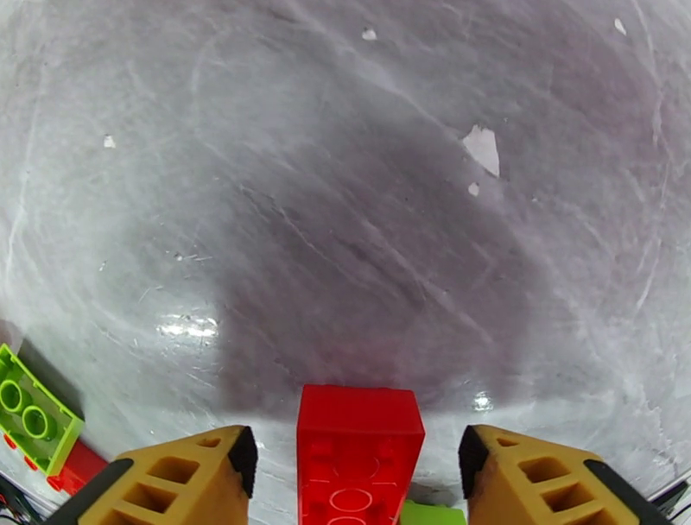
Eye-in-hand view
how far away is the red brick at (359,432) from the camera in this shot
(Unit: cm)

Roughly 8.1 centimeters.

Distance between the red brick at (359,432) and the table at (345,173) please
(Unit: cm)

Looks like 6.3 centimeters.

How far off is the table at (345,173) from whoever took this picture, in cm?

Depth: 8.6 centimeters.

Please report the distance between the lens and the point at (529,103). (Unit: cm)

The depth is 8.2 centimeters.

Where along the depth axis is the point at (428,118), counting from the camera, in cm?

The point at (428,118) sits about 8.3 centimeters away.

